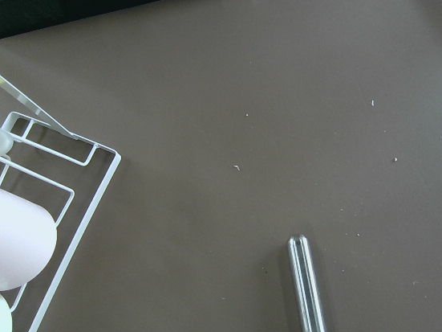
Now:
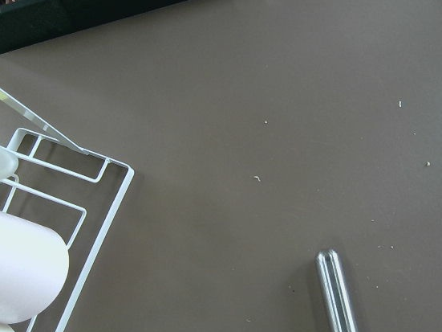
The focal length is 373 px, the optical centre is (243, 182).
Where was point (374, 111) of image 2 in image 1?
[348, 108]
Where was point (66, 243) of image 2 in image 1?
[55, 220]
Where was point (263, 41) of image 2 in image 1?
[248, 38]
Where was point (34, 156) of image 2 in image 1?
[27, 137]
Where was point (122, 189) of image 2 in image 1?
[109, 173]
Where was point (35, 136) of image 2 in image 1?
[27, 120]
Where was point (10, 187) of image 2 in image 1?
[3, 165]
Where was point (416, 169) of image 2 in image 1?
[384, 164]
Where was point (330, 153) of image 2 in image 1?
[306, 147]
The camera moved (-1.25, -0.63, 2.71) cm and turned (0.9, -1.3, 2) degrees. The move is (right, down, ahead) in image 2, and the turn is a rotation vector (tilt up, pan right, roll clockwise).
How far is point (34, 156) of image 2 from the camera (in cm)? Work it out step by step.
In image 1: (27, 137)
Lens distortion: small
Corrected for the turn = (27, 137) rotated by (-0.9, 1.3, -2) degrees = (37, 151)
Parallax in y = 151 - 156 = -5 px, too small to triangulate
Estimated depth ≈ 39.5 cm
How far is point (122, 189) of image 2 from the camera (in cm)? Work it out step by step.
In image 1: (109, 173)
Lens distortion: small
Corrected for the turn = (109, 173) rotated by (-0.9, 1.3, -2) degrees = (118, 183)
Parallax in y = 183 - 189 = -6 px, too small to triangulate
Estimated depth ≈ 38.0 cm
